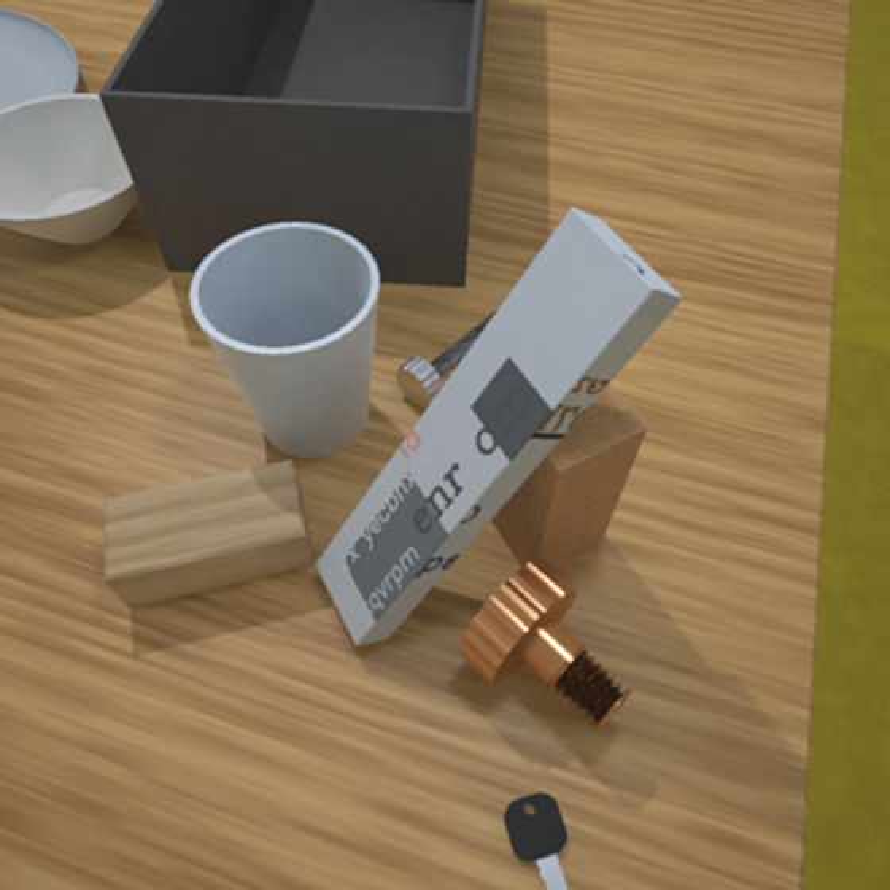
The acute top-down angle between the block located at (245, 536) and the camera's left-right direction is 15°.
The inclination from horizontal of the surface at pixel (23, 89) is 0°.
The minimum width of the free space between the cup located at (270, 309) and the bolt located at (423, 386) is 1.5 centimeters.
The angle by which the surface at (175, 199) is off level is 90°.
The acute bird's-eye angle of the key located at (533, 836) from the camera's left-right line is 74°.
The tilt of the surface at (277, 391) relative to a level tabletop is 82°.
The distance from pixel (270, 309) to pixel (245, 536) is 10.9 centimeters.
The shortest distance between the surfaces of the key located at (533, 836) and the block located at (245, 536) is 12.3 centimeters.
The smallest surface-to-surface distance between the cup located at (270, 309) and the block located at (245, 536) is 1.6 centimeters.
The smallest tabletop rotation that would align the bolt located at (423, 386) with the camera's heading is 43°.
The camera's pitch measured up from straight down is 35°.
